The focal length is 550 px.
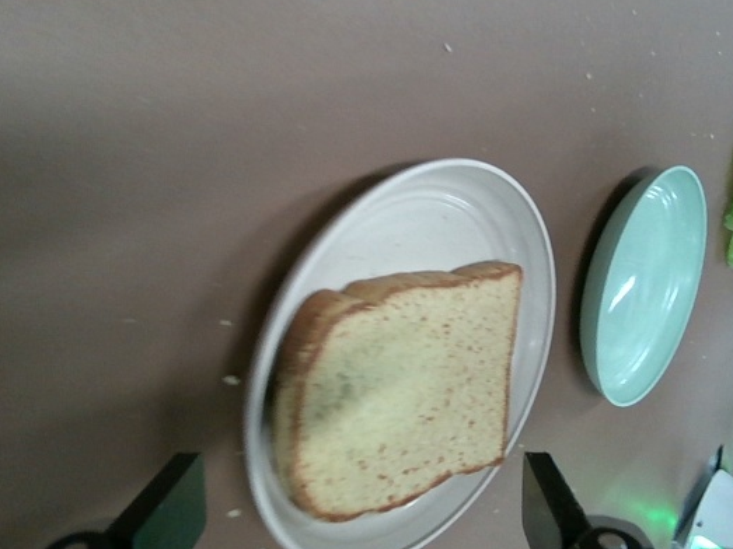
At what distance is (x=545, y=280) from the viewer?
1.047ft

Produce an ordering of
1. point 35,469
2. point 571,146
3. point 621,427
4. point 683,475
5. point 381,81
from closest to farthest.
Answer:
point 35,469
point 381,81
point 571,146
point 621,427
point 683,475

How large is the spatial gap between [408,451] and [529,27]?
0.760ft

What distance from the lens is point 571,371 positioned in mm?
417

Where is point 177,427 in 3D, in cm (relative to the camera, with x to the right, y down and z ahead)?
(-7.0, 5.7, 20.8)

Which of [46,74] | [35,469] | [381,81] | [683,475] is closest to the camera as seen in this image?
[46,74]

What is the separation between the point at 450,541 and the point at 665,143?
35.6 cm

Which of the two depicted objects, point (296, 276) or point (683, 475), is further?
point (683, 475)

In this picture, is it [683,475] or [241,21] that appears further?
[683,475]

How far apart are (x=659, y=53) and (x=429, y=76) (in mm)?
256

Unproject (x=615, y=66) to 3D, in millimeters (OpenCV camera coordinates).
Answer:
(171, -143, 357)

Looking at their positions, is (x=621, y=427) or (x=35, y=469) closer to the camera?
(x=35, y=469)

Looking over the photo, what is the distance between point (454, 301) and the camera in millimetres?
260

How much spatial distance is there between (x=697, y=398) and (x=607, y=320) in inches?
14.74

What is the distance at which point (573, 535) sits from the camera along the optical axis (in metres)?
0.112

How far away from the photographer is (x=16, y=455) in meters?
0.174

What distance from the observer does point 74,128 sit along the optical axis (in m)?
0.163

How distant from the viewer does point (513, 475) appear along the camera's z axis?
0.391 meters

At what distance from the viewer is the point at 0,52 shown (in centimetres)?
14.7

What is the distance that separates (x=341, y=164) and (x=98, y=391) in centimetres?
12.3

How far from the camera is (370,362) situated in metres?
0.233

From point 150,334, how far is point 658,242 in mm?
424

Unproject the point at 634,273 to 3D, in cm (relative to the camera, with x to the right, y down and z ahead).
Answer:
(22.5, -0.1, 44.2)
